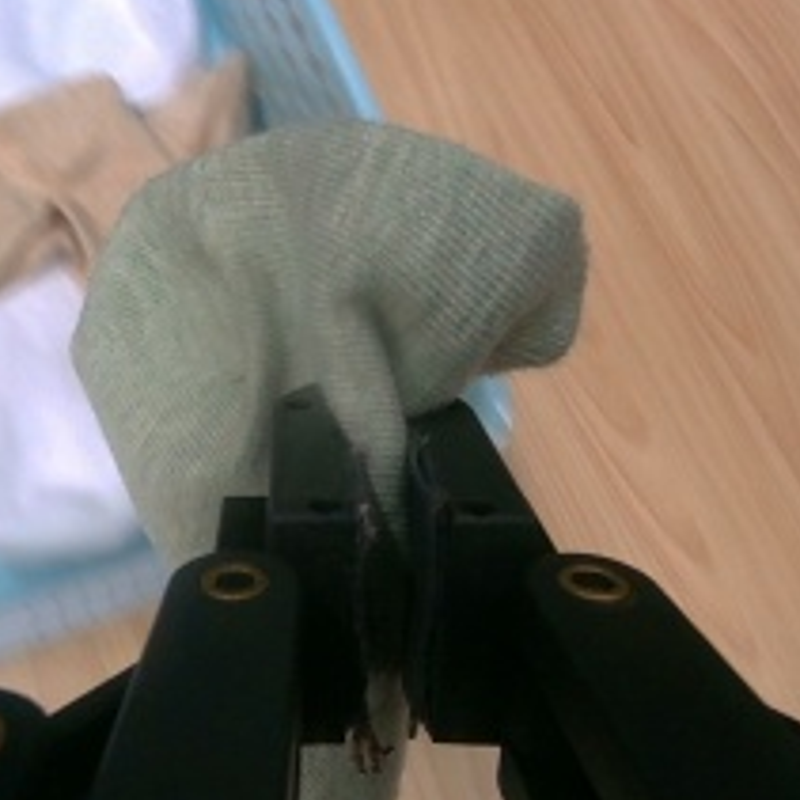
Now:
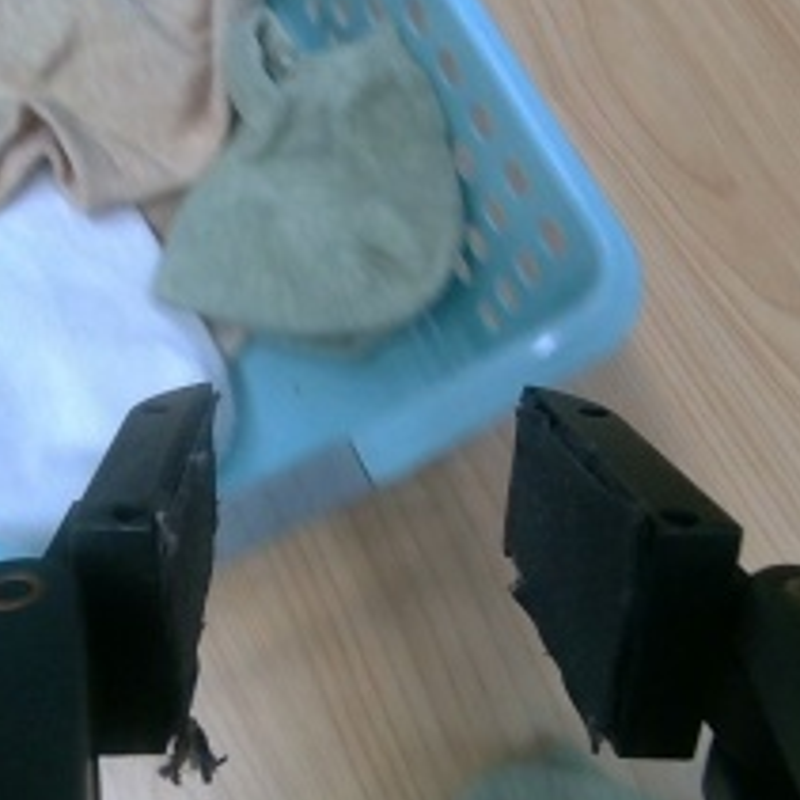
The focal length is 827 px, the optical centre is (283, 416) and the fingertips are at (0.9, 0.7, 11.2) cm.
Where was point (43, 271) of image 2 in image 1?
[52, 342]
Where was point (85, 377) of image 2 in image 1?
[77, 433]
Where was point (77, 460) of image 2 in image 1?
[66, 498]
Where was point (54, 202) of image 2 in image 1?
[68, 287]
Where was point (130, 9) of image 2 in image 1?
[143, 133]
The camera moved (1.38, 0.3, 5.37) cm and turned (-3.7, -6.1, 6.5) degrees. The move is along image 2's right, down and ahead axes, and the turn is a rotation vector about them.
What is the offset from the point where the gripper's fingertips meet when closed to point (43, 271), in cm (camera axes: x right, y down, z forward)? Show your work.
Same point in image 1: (52, 342)
Lens distortion: small
Corrected for the turn = (52, 342) rotated by (3.7, 6.1, -6.5) degrees = (133, 312)
Shift in x = 133 - 43 = 90 px
Pixels from centre = 133 - 283 = -150 px
Depth = (focal length * move right - pixels from centre * move ahead) / shift = (827 * 1.38 - (-150) * 5.37) / 90 = (1141.26 - (-805.5)) / 90 = 1946.76 / 90 = 21.6 cm
Right of the camera = (x - centre x) * depth / focal length = (43 - 283) * 21.6 / 827 = -6.3 cm
Down from the camera = (y - centre y) * depth / focal length = (271 - 416) * 21.6 / 827 = -3.8 cm
Offset = (right, down, depth) - fingertips = (-6.3, -3.8, 21.6) - (0.9, 0.7, 11.2) = (-7.2, -4.5, 10.4) cm
Between the fingers? no
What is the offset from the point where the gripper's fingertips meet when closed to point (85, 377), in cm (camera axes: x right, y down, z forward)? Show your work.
Same point in image 1: (77, 433)
Lens distortion: small
Corrected for the turn = (77, 433) rotated by (3.7, 6.1, -6.5) degrees = (168, 398)
Shift in x = 168 - 85 = 83 px
Pixels from centre = 168 - 283 = -115 px
Depth = (focal length * move right - pixels from centre * move ahead) / shift = (827 * 1.38 - (-115) * 5.37) / 83 = (1141.26 - (-617.55)) / 83 = 1758.81 / 83 = 21.2 cm
Right of the camera = (x - centre x) * depth / focal length = (85 - 283) * 21.2 / 827 = -5.1 cm
Down from the camera = (y - centre y) * depth / focal length = (377 - 416) * 21.2 / 827 = -1.0 cm
Offset = (right, down, depth) - fingertips = (-5.1, -1.0, 21.2) - (0.9, 0.7, 11.2) = (-6.0, -1.7, 10.0) cm
Between the fingers? no
